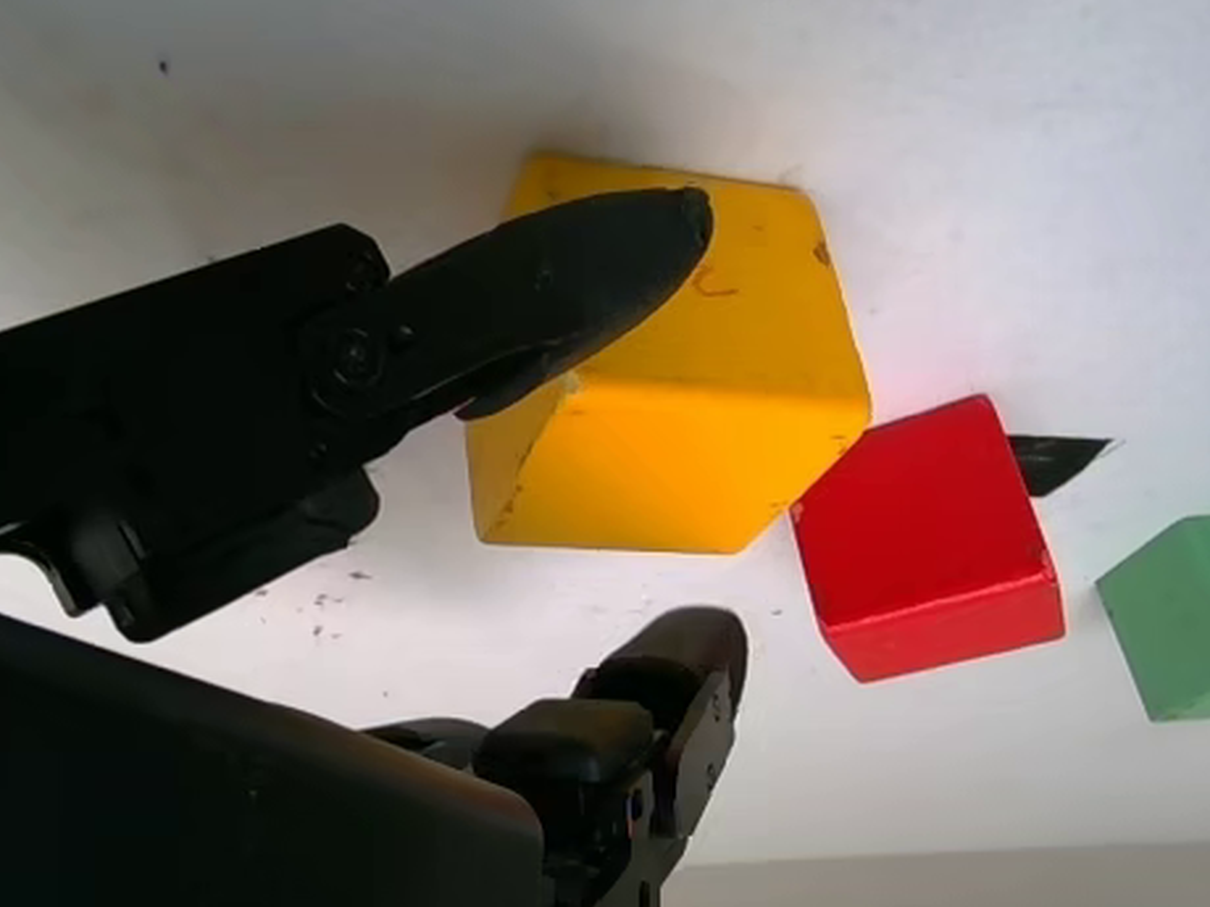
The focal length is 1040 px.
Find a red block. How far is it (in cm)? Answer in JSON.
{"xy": [924, 556], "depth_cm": 22.1}
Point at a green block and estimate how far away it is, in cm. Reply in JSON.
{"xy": [1187, 600], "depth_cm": 29.5}
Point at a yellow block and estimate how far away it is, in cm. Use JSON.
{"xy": [690, 429], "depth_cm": 14.9}
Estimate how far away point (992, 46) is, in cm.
15.0
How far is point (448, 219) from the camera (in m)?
0.17
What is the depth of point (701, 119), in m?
0.16
